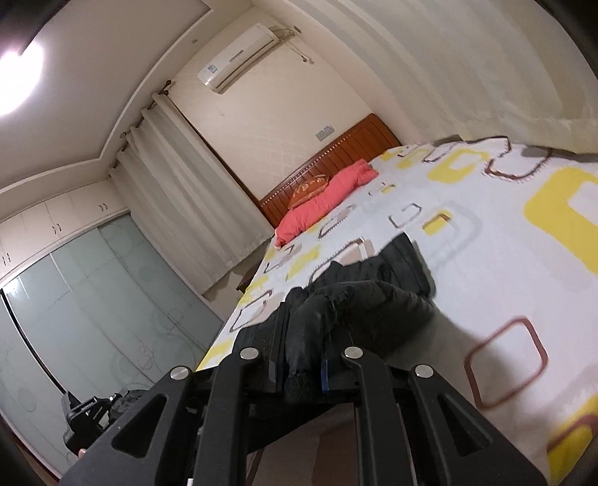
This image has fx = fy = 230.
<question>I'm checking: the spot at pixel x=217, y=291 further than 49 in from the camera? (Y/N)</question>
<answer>Y.</answer>
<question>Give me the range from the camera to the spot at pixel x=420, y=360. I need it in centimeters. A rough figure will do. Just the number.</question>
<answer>27</answer>
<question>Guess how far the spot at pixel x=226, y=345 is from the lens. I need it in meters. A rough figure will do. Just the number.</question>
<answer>0.83</answer>
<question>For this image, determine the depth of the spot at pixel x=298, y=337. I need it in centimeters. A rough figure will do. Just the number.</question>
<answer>9</answer>
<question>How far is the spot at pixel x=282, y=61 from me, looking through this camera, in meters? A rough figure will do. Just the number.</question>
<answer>1.59</answer>
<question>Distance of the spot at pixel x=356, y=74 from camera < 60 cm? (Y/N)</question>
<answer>N.</answer>
